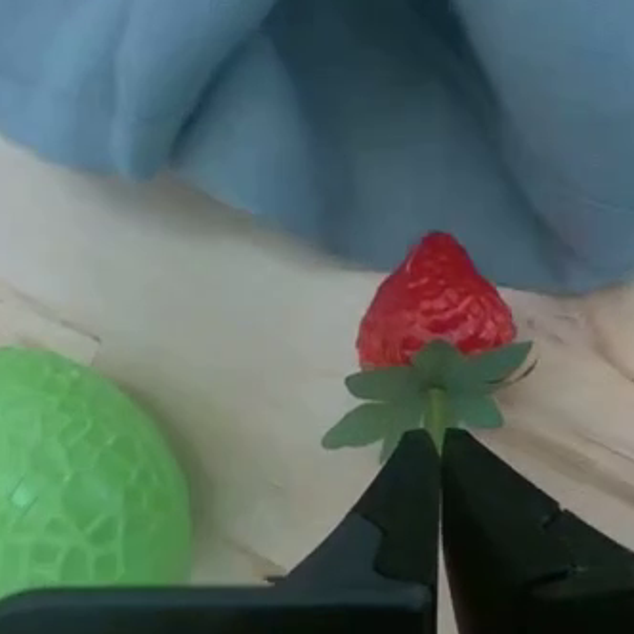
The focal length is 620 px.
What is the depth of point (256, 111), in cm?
12.1
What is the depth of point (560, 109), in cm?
10.8
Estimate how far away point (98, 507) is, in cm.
11.0
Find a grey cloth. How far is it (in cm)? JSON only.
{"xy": [211, 94], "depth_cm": 11.9}
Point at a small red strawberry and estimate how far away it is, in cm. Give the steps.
Pixel: (440, 356)
Edge pixels: (360, 330), (502, 385)
Size in the image = √((502 - 360)² + (385 - 330)²) = 152 px
Real size ≈ 3.0 cm
Depth = focal length × real size / size in the image = 620 × 3.0 / 152 = 12.2 cm
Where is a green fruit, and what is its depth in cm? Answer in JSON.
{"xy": [41, 487], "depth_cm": 11.0}
